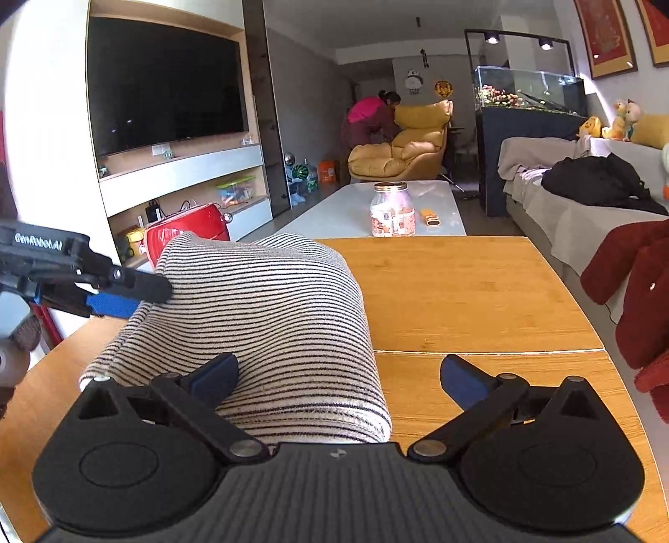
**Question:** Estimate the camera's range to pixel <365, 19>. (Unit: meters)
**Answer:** 3.50 metres

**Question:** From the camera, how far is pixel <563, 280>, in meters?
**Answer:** 1.08 metres

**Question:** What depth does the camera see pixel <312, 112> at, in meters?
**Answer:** 4.25 metres

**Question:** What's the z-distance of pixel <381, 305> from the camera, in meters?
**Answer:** 0.30 metres

